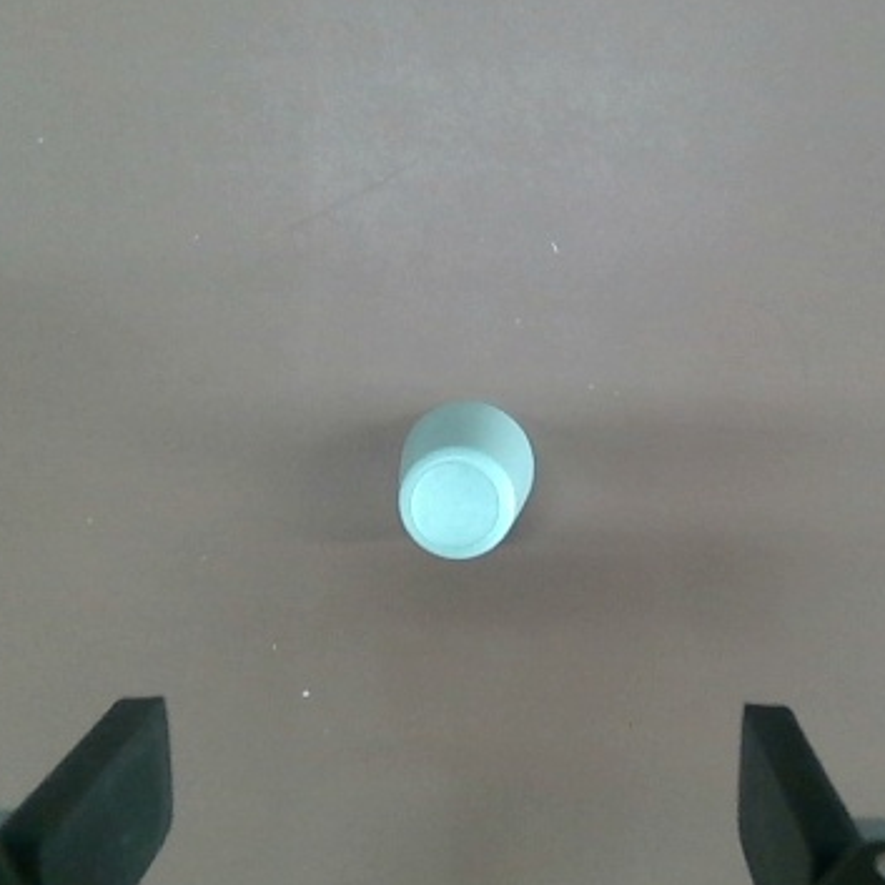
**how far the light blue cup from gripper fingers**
30.9 cm

